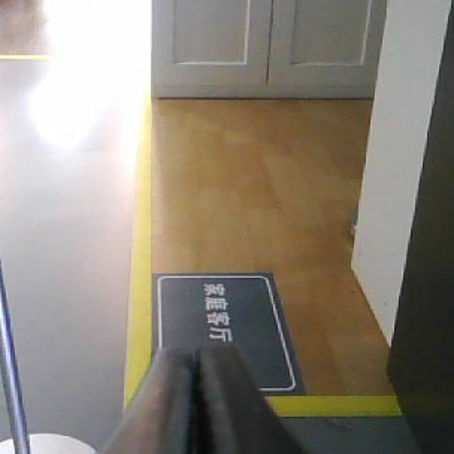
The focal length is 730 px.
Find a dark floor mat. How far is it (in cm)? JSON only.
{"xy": [223, 329], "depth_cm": 165.1}
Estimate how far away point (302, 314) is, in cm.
170.2
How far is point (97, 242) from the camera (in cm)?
200.3
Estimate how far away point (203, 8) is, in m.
2.907
